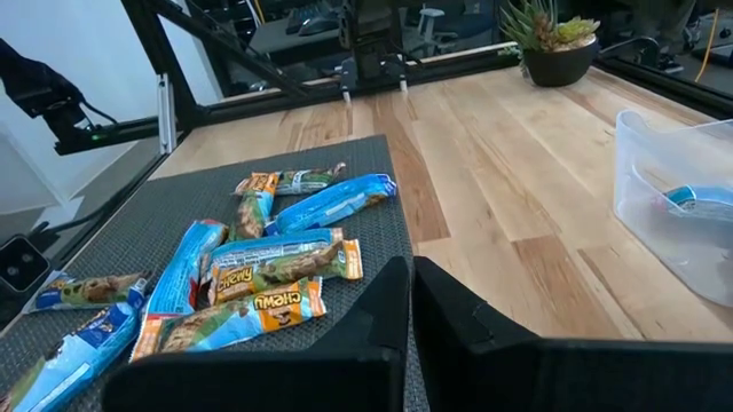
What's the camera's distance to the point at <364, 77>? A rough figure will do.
Approx. 69cm.
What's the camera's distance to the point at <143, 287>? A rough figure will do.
Approx. 31cm.
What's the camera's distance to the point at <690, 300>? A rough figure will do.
Approx. 23cm.
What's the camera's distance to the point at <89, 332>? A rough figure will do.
Approx. 27cm.
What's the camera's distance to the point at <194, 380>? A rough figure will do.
Approx. 4cm.
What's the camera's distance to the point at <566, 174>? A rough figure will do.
Approx. 37cm.
